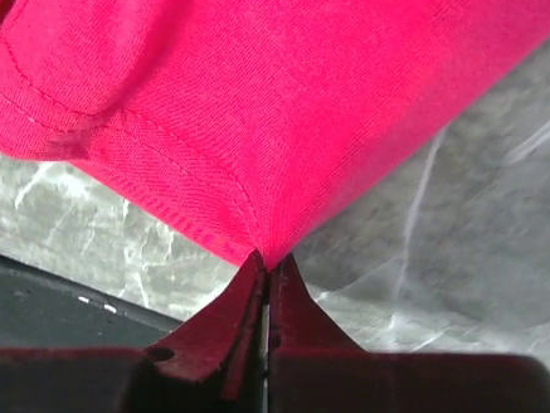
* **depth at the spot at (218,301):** 10.3 centimetres.
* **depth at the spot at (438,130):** 10.8 centimetres.
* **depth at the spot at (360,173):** 11.4 centimetres.
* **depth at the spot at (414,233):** 13.1 centimetres.
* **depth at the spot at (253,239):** 13.7 centimetres.
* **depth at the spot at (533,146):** 10.7 centimetres.
